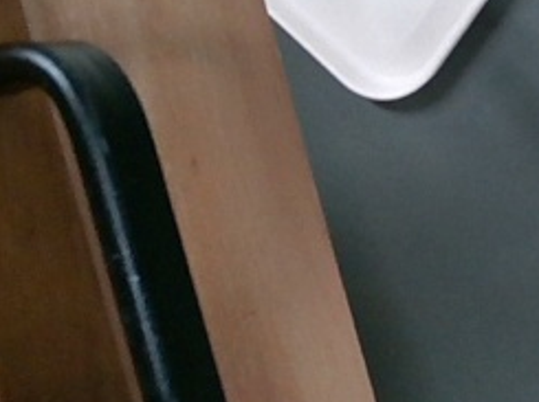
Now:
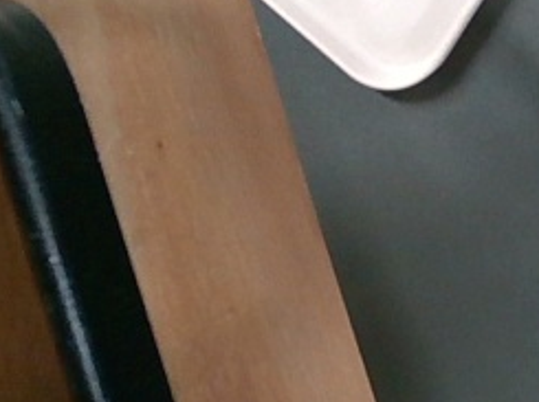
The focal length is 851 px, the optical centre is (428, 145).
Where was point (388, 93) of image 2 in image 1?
[381, 103]
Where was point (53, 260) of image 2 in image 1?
[132, 278]
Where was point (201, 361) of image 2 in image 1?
[227, 360]
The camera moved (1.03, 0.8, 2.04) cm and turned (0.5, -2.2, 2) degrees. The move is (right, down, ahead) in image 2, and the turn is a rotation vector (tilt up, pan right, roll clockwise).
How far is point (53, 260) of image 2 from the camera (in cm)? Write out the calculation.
In image 1: (132, 278)
Lens distortion: small
Without the rotation = (132, 278) rotated by (-0.5, 2.2, -2) degrees = (173, 294)
Parallax in x = 173 - 53 = 120 px
Pixels from centre = 173 - 428 = -255 px
Depth = (focal length × move right - pixels from centre × move ahead) / parallax = (851 × 1.03 - (-255) × 2.04) / 120 = (876.53 - (-520.2)) / 120 = 1396.73 / 120 = 11.6 cm
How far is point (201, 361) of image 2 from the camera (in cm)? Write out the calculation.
In image 1: (227, 360)
Lens distortion: small
Without the rotation = (227, 360) rotated by (-0.5, 2.2, -2) degrees = (268, 372)
Parallax in x = 268 - 201 = 67 px
Pixels from centre = 268 - 428 = -160 px
Depth = (focal length × move right - pixels from centre × move ahead) / parallax = (851 × 1.03 - (-160) × 2.04) / 67 = (876.53 - (-326.4)) / 67 = 1202.93 / 67 = 18.0 cm
